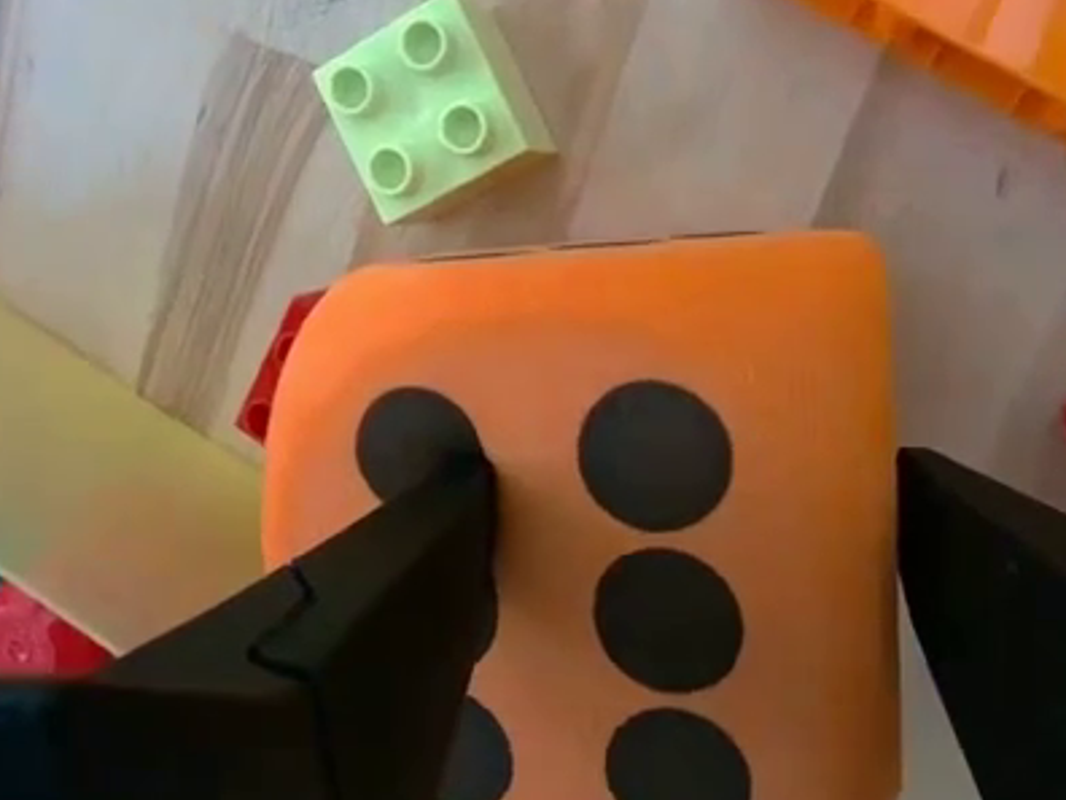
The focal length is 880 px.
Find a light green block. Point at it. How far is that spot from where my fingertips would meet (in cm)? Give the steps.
Where the fingertips would meet: pixel (694, 491), depth ≈ 11.0 cm
Light green block: pixel (434, 114), depth ≈ 13.7 cm
Forward = object depth - fingertip depth = 13.7 - 11.0 = 2.7 cm
Right of the fingertips ≈ -3.8 cm
Down from the fingertips ≈ -5.4 cm
Straight-line distance = √(forward² + right² + down²) = √(2.7² + (-3.8)² + (-5.4)²) = 7.1 cm
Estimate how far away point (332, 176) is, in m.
0.16
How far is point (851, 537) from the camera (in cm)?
9.1
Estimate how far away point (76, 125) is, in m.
0.17
